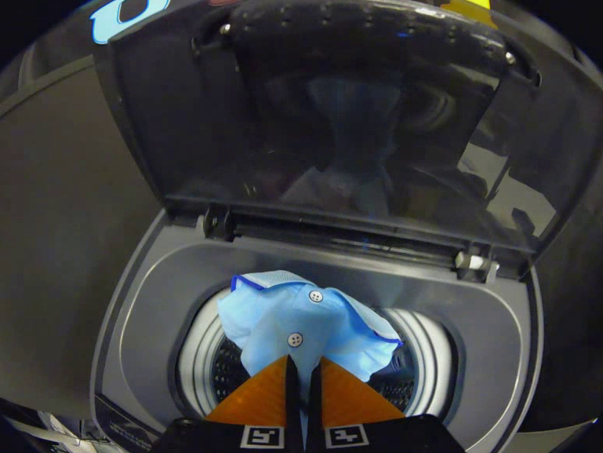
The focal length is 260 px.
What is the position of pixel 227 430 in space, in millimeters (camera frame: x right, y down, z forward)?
(-25, 75, 55)

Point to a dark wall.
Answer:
(34, 218)

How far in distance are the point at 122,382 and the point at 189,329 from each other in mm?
109

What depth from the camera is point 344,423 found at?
0.215 feet

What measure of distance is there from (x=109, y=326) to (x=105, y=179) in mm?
177

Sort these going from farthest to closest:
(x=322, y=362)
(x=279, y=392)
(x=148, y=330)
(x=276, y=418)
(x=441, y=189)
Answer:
(x=148, y=330)
(x=441, y=189)
(x=322, y=362)
(x=279, y=392)
(x=276, y=418)

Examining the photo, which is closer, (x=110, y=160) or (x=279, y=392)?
(x=279, y=392)

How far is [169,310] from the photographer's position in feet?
0.75

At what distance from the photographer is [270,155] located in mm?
187

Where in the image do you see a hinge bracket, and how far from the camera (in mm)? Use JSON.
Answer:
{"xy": [476, 261], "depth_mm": 184}

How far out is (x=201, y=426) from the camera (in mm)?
55

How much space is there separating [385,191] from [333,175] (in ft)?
0.13

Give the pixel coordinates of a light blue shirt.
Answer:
(299,328)

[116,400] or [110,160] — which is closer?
[116,400]

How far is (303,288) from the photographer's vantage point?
0.507 feet

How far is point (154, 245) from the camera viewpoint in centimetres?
25.6

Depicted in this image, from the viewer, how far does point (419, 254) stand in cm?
21.1

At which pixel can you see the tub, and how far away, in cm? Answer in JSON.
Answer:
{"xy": [503, 336], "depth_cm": 14.9}

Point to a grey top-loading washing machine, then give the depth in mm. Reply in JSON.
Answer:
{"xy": [150, 312], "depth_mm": 206}

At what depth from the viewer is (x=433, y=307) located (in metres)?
0.22

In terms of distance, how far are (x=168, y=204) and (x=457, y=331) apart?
13.71 inches

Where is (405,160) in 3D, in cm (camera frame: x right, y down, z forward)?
(7.0, -5.3, 16.0)
